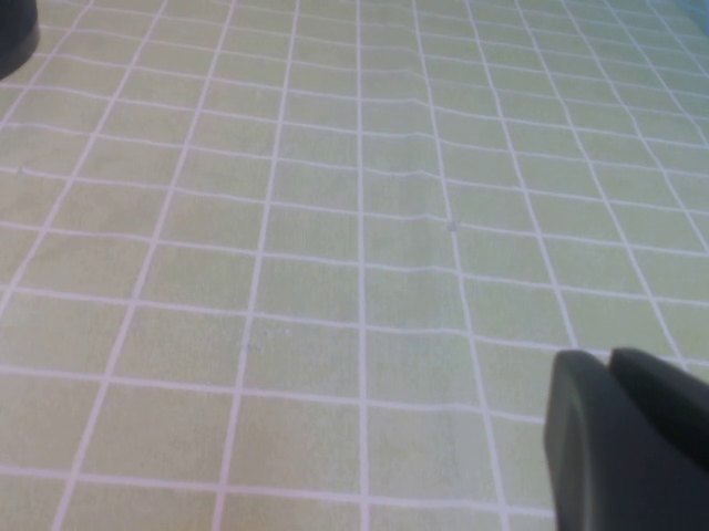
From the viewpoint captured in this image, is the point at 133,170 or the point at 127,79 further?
the point at 127,79

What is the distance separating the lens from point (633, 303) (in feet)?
1.155

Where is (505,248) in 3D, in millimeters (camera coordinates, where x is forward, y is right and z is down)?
(369, 84, -17)

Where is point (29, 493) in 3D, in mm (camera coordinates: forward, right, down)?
(233, -111, 74)

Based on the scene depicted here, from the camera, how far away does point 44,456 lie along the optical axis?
24.4 centimetres

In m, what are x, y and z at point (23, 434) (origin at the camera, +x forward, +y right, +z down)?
(0.249, -0.120, 0.057)

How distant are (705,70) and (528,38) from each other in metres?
0.155

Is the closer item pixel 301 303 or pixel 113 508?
pixel 113 508

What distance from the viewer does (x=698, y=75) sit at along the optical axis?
57.0 centimetres

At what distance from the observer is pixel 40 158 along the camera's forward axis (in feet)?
1.192

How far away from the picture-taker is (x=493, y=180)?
1.357 feet

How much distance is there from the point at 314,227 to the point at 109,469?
0.536 ft

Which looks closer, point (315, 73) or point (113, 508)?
point (113, 508)

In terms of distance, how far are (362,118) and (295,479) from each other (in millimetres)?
265

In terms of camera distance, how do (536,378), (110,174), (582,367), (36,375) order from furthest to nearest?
1. (110,174)
2. (536,378)
3. (36,375)
4. (582,367)

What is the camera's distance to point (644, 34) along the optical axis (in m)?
0.616

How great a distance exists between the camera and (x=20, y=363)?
0.270m

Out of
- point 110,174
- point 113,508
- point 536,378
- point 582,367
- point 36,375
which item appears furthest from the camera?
point 110,174

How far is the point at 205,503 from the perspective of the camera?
0.787 ft

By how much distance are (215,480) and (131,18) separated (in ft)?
1.242

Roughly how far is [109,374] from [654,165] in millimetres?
370

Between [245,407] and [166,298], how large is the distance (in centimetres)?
7.0

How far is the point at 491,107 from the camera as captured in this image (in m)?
0.479
